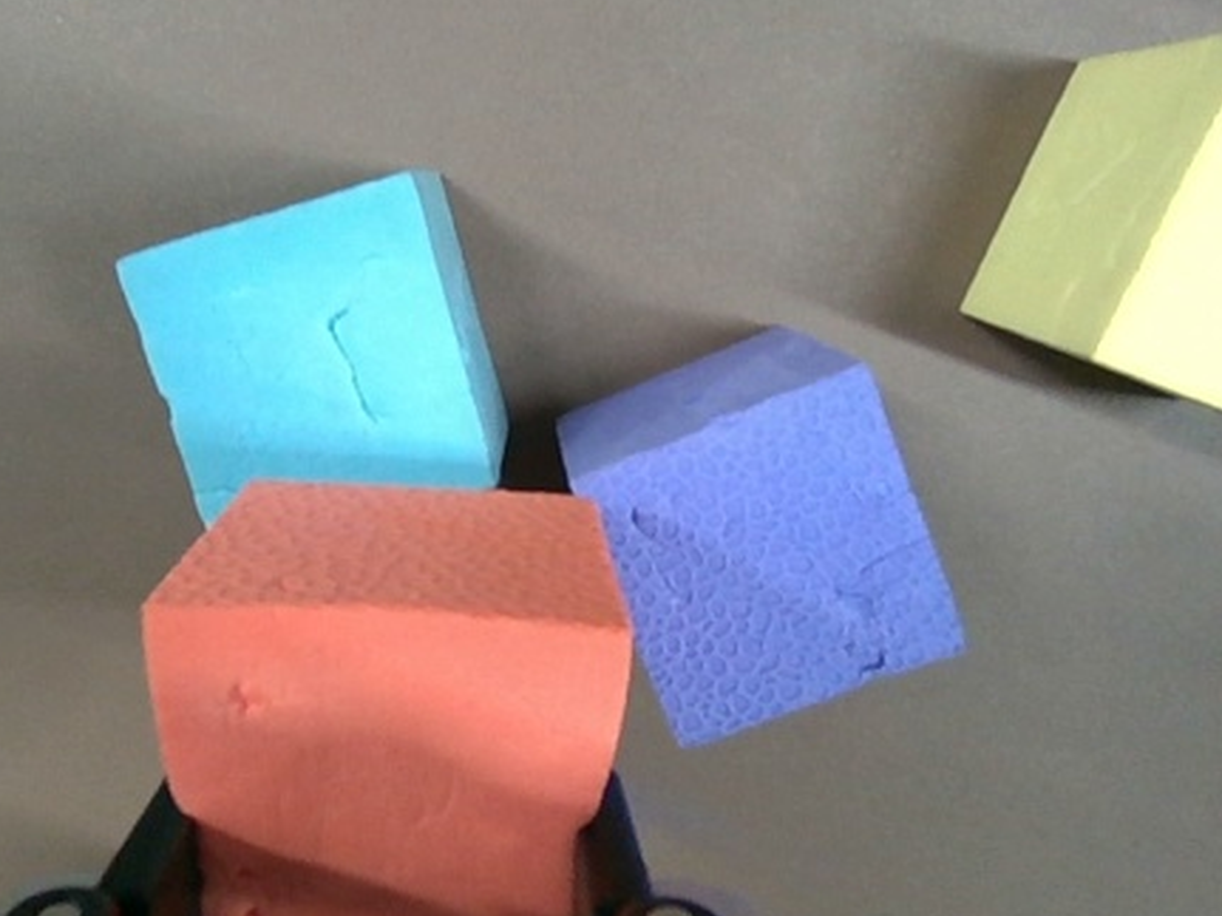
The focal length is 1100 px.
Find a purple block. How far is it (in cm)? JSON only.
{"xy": [747, 480], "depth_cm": 20.4}
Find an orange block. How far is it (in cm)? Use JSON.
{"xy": [387, 665], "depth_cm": 12.8}
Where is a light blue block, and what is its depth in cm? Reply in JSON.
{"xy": [313, 333], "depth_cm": 20.0}
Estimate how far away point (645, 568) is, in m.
0.209
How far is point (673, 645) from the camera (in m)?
0.213
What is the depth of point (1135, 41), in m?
0.238
